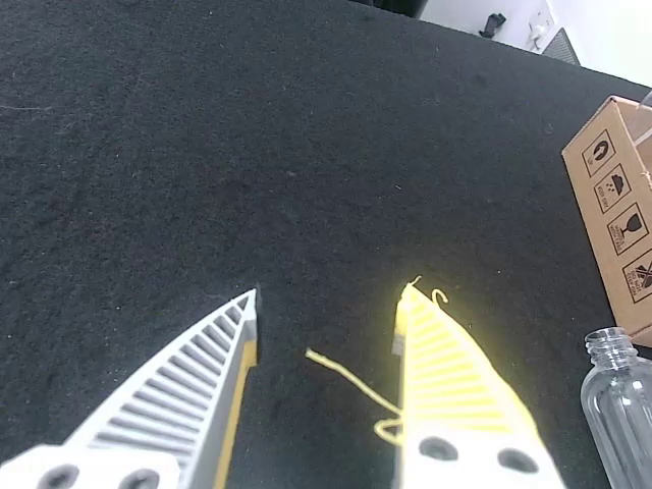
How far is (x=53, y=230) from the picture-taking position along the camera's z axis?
211mm

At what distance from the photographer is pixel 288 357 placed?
203 mm

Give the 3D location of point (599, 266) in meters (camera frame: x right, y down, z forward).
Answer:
(0.166, 0.017, 0.272)

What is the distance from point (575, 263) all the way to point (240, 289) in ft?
0.635

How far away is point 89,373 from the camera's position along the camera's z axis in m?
0.182

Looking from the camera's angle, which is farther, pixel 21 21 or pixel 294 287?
pixel 21 21

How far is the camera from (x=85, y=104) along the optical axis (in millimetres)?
258

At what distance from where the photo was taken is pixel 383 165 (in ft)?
0.930

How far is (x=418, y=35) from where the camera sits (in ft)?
1.254

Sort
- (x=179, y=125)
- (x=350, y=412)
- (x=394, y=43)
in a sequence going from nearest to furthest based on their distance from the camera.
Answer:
(x=350, y=412), (x=179, y=125), (x=394, y=43)

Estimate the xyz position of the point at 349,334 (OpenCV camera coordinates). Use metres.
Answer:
(0.017, 0.045, 0.214)

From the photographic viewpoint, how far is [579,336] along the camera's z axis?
0.241 m

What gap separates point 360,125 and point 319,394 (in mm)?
175

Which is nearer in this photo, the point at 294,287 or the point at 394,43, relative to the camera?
the point at 294,287

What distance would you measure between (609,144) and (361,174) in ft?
0.513

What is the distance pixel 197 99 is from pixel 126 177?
0.073 meters

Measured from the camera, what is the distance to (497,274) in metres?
0.253

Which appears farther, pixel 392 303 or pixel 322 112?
pixel 322 112

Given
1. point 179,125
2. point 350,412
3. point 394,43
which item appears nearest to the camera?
point 350,412

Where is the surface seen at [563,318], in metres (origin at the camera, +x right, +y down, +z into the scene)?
(0.131, 0.042, 0.245)

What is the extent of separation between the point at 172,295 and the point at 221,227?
4.4 cm

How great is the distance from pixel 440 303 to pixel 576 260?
0.325 feet

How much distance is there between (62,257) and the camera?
20.5 centimetres
